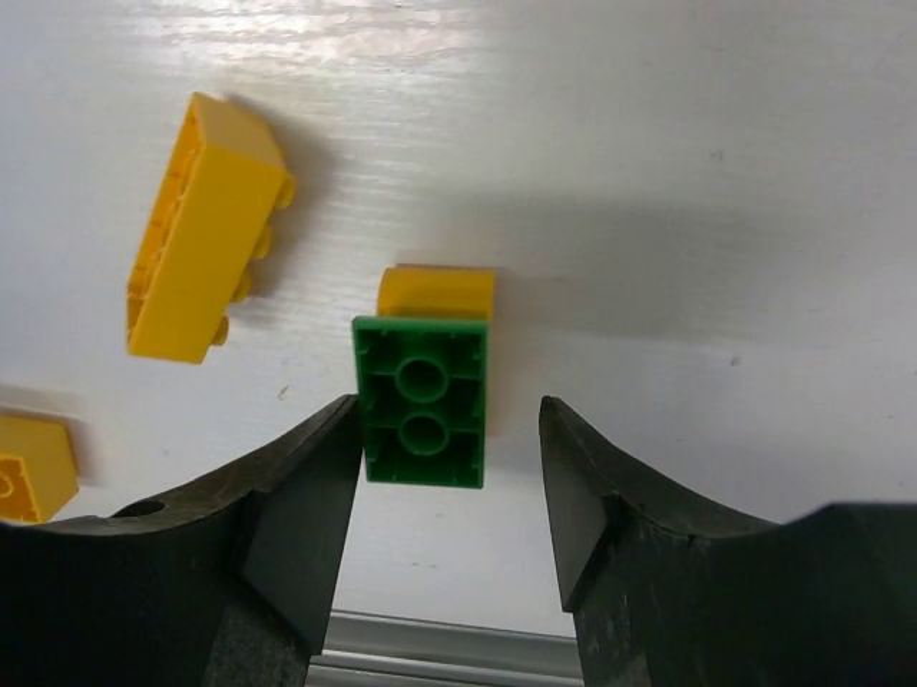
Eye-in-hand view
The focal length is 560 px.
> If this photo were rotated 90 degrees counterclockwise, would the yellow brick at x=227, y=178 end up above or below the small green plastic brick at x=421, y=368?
below
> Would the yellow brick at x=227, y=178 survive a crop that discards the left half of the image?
no
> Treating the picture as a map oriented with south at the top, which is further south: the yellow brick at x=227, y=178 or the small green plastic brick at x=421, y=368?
the yellow brick
